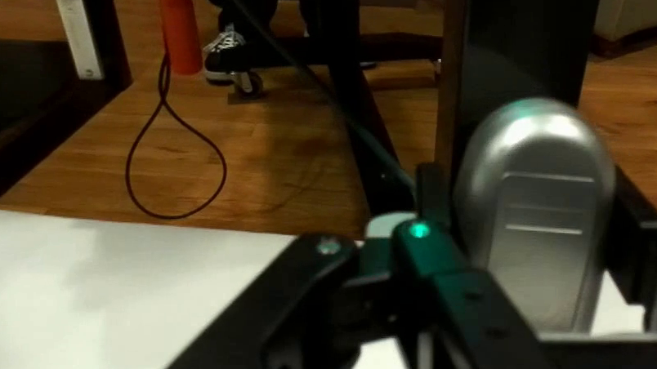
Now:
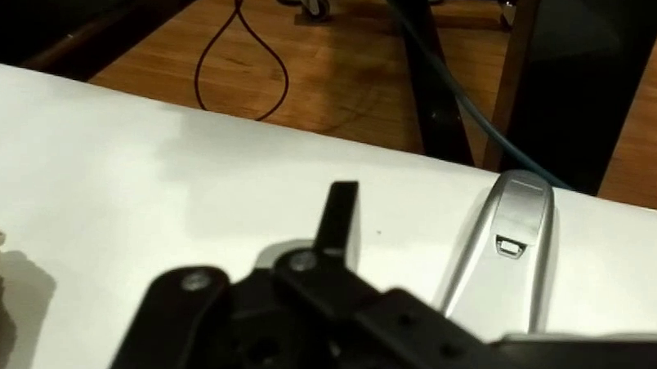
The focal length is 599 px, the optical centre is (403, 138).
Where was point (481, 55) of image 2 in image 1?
[419, 113]
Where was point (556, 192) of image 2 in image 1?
hidden
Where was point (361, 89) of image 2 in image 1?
[303, 162]
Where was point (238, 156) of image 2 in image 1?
[159, 270]
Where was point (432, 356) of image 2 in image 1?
on the gripper
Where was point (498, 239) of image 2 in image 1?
hidden
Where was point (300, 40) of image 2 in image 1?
[235, 119]
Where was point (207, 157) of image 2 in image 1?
[124, 276]
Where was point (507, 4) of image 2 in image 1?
[439, 61]
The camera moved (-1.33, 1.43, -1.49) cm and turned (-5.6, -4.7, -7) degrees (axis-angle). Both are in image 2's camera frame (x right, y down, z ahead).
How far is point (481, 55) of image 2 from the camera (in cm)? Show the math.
Same point in image 1: (419, 113)
Lens distortion: small
Without the rotation = (419, 113) rotated by (5.6, 4.7, 7) degrees = (475, 59)
Shift in x = 475 - 481 = -6 px, too small to triangulate
Depth by eye ≈ 153.0 cm
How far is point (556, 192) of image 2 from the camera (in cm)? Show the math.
Same point in image 1: hidden, so can't triangulate
Depth by eye ≈ 38.5 cm
